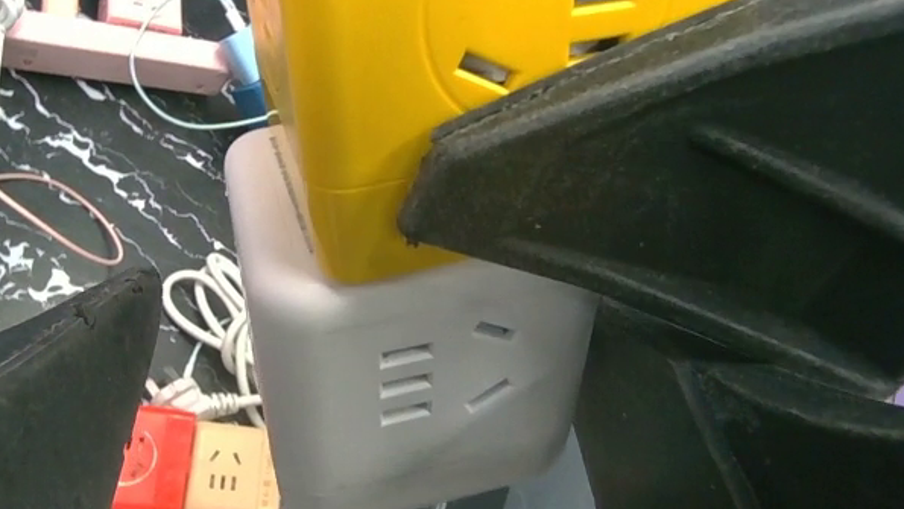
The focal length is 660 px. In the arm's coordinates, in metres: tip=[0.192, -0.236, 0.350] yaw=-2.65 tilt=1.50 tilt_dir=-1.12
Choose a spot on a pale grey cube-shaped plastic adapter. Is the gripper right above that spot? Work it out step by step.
Pale grey cube-shaped plastic adapter: pixel (420, 366)
Spot straight below the gripper: (351, 283)
Gap right in the image ≈ -0.009 m (measured in the arm's xy plane; from this camera angle, the point appears right of the landing spot)
Gap up in the image ≈ -0.035 m
Image right, in the arm's axes = (cos(yaw), sin(yaw)) = (cos(-2.65), sin(-2.65)) = (-0.882, -0.472)
Image up, in the arm's axes = (-sin(yaw), cos(yaw)) = (0.472, -0.882)
Move = gap right × image right + gap up × image up = -0.009 × (-0.882, -0.472) + (-0.035) × (0.472, -0.882) = (-0.009, 0.035) m
Target = tip + move = (0.192, -0.236) + (-0.009, 0.035) = (0.183, -0.201) m
Length of the move = √((-0.009)² + 0.035²) = 0.036 m
Lined up (within 0.02 m)? 0.036 ≥ 0.02, so no
